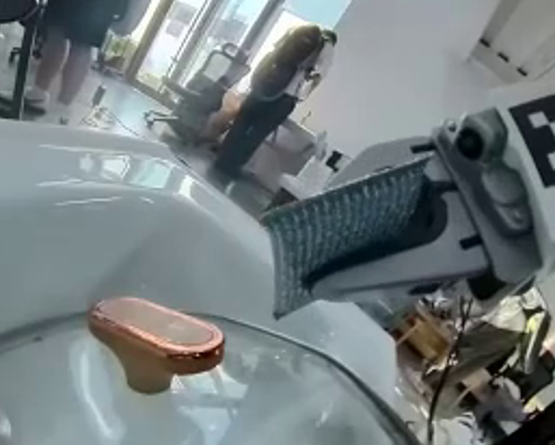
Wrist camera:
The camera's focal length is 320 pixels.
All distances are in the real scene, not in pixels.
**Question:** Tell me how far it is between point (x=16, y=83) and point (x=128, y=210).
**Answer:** 164.7cm

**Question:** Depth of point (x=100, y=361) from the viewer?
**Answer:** 22.8cm

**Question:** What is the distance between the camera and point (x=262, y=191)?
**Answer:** 329.0cm

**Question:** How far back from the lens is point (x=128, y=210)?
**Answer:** 27.5cm

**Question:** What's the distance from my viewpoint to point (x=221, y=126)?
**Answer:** 338.9cm

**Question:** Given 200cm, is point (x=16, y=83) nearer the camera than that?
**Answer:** yes

